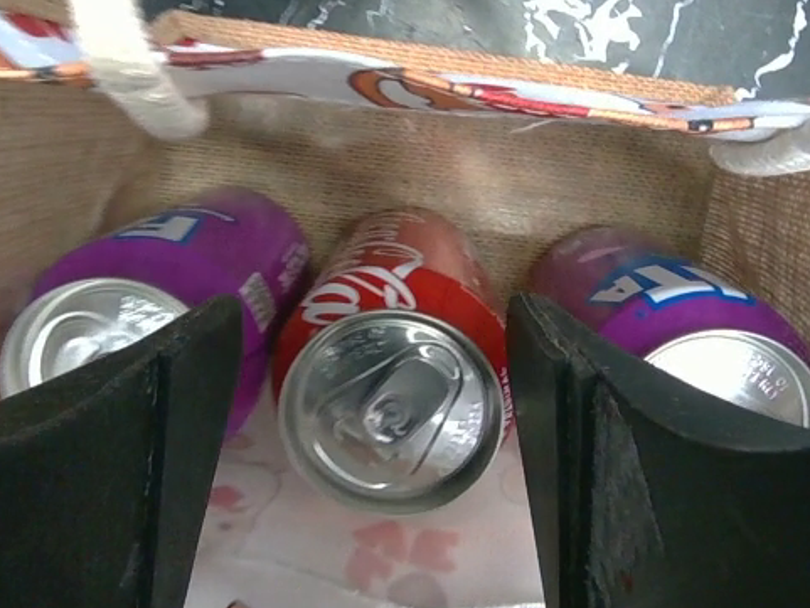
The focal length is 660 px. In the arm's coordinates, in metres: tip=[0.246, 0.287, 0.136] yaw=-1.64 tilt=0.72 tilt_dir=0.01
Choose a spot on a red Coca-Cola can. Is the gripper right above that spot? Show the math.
Red Coca-Cola can: pixel (388, 364)
Spot straight below the gripper: (377, 299)
Error right in the image ~ 0.003 m
Error up in the image ~ -0.015 m
Image right, in the arm's axes = (cos(yaw), sin(yaw)) = (cos(-1.64), sin(-1.64)) = (-0.069, -0.998)
Image up, in the arm's axes = (-sin(yaw), cos(yaw)) = (0.998, -0.069)
Move = error right * image right + error up * image up = 0.003 * (-0.069, -0.998) + (-0.015) * (0.998, -0.069) = (-0.015, -0.002) m
Target = tip + move = (0.246, 0.287) + (-0.015, -0.002) = (0.231, 0.285) m
Distance to move = sqrt((-0.015)**2 + (-0.002)**2) = 0.015 m
Lined up (within 0.02 m)? 0.015 < 0.02, so yes
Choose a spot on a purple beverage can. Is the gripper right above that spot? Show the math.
Purple beverage can: pixel (657, 305)
Spot straight below the gripper: (377, 299)
Error right in the image ~ 0.069 m
Error up in the image ~ -0.004 m
Image right, in the arm's axes = (cos(yaw), sin(yaw)) = (cos(-1.64), sin(-1.64)) = (-0.069, -0.998)
Image up, in the arm's axes = (-sin(yaw), cos(yaw)) = (0.998, -0.069)
Move = error right * image right + error up * image up = 0.069 * (-0.069, -0.998) + (-0.004) * (0.998, -0.069) = (-0.009, -0.069) m
Target = tip + move = (0.246, 0.287) + (-0.009, -0.069) = (0.237, 0.218) m
Distance to move = sqrt((-0.009)**2 + (-0.069)**2) = 0.070 m
Lined up (within 0.02 m)? 0.070 >= 0.02, so no
